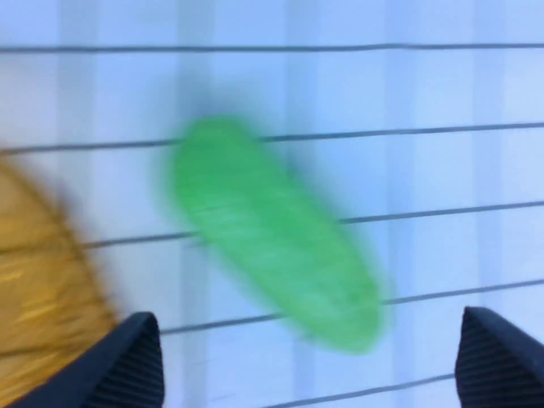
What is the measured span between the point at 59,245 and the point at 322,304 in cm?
10.6

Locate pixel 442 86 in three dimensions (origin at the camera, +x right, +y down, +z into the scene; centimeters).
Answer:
(8.3, -5.7, 24.9)

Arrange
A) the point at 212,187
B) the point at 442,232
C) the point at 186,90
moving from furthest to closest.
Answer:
the point at 442,232 → the point at 186,90 → the point at 212,187

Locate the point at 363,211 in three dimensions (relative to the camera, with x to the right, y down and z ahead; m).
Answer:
(0.043, 0.004, 0.239)

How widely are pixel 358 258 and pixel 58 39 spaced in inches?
6.08

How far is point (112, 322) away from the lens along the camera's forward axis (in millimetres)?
210

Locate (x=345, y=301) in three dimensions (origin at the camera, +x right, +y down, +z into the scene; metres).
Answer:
(0.031, 0.041, 0.211)

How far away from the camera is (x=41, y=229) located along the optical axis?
0.20 m

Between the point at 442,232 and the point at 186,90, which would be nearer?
the point at 186,90

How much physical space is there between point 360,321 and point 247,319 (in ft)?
0.16

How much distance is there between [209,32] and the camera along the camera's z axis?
22.7 cm

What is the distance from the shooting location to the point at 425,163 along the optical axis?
247mm

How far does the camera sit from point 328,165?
0.24m

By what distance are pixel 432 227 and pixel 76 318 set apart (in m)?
0.16

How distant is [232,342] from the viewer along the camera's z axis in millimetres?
224

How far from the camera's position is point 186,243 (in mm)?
221

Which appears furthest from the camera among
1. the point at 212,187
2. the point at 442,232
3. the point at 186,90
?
the point at 442,232

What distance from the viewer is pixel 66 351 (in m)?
0.21

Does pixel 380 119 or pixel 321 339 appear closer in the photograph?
pixel 321 339

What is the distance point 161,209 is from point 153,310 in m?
0.04

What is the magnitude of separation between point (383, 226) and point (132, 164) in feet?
0.38

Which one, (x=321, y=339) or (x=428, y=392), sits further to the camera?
(x=428, y=392)

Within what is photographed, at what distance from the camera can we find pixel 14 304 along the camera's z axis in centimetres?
20.4
